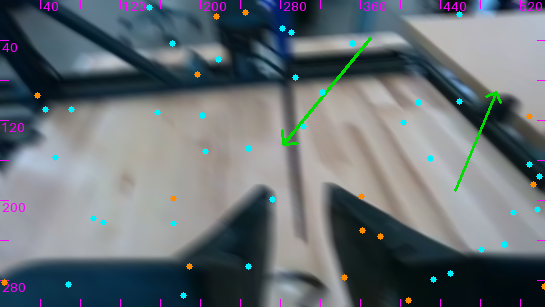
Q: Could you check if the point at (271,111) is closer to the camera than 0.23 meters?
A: No.
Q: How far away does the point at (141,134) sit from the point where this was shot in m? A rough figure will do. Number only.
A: 0.44
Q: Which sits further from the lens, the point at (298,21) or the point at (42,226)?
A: point at (298,21)
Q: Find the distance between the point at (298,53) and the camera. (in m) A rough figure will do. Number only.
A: 0.62
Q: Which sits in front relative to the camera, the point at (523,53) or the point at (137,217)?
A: point at (137,217)
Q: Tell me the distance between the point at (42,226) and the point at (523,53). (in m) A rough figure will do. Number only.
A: 0.95
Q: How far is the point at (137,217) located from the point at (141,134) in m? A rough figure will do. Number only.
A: 0.16
